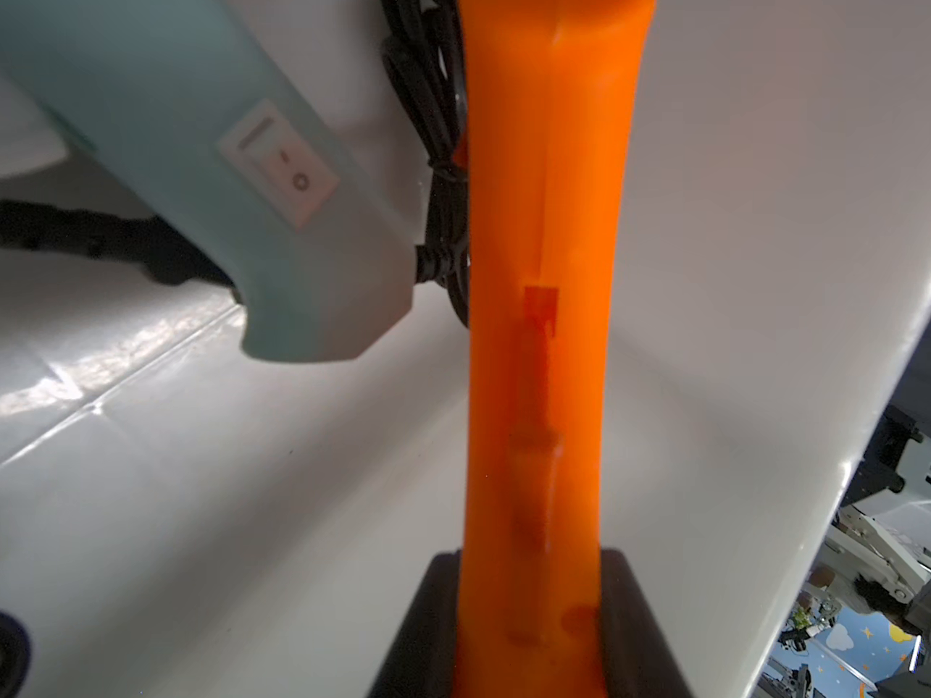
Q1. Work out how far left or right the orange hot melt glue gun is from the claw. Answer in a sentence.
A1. The left-right offset of the orange hot melt glue gun with respect to the end effector is 0.1 cm right.

